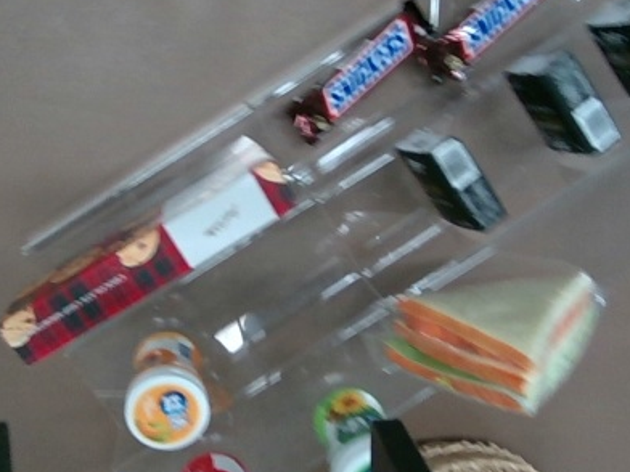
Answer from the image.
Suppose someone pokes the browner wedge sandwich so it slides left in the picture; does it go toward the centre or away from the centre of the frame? toward the centre
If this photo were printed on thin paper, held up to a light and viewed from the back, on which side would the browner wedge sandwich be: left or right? left
